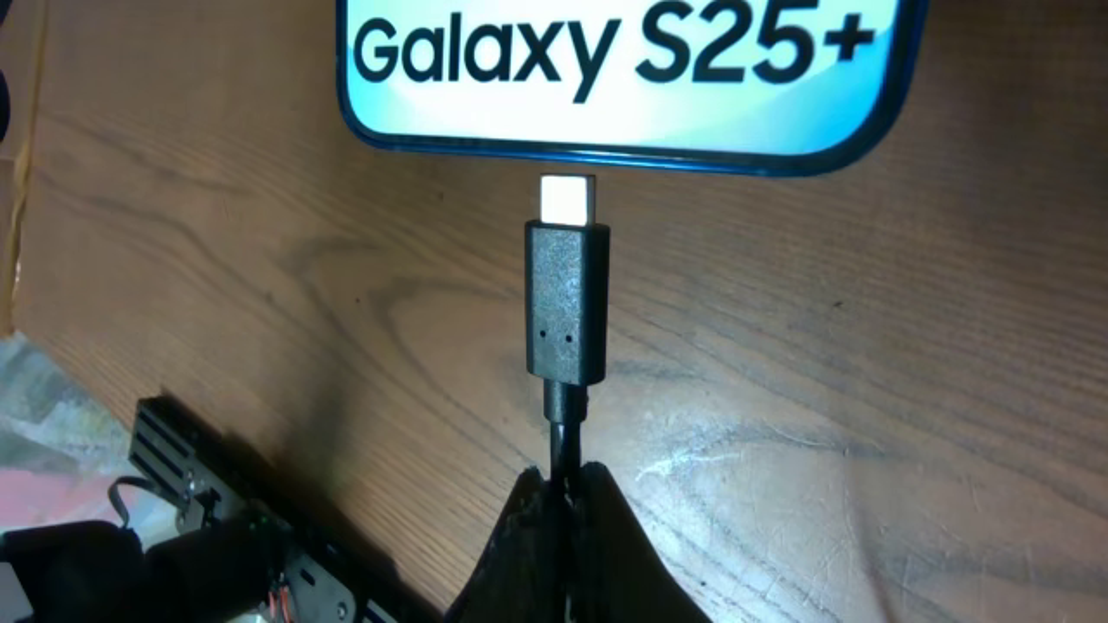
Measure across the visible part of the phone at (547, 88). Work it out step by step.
Real span ≈ 7.7 cm
Opposite edges: (338, 88), (906, 88)
Span in pixels = 906 − 338 = 568 px
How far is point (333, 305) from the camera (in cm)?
39.0
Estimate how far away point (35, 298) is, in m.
0.653
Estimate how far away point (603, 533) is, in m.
0.070
